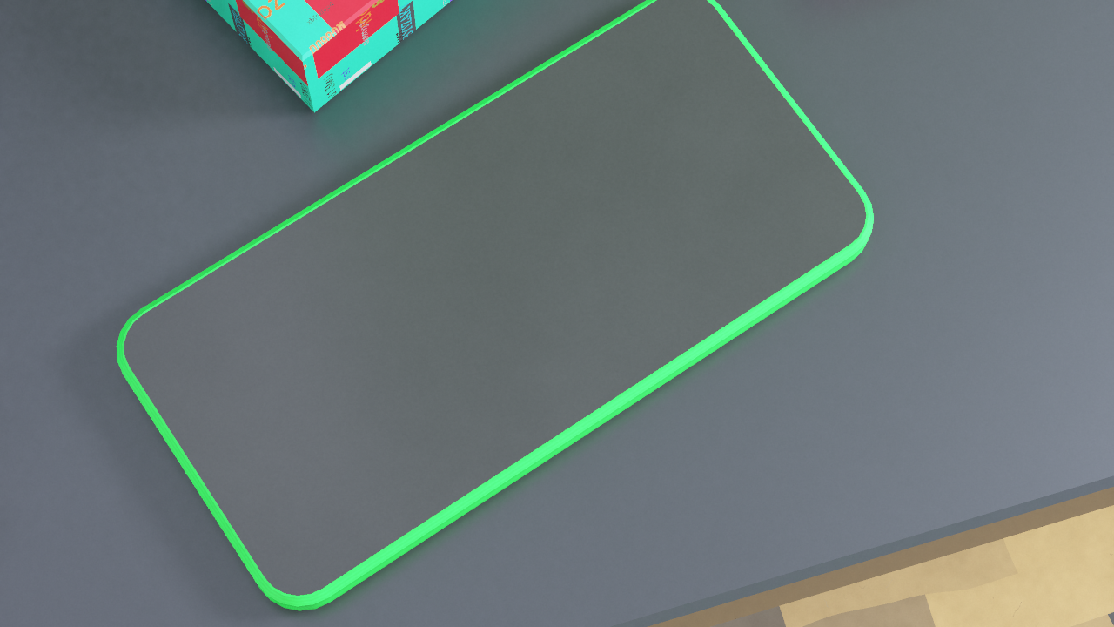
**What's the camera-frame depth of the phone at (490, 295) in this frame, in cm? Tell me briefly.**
47.0cm, roughly.

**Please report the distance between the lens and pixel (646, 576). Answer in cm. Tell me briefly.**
It's roughly 45.9cm from the lens.

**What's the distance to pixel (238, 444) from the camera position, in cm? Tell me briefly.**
It's 45.9cm away.

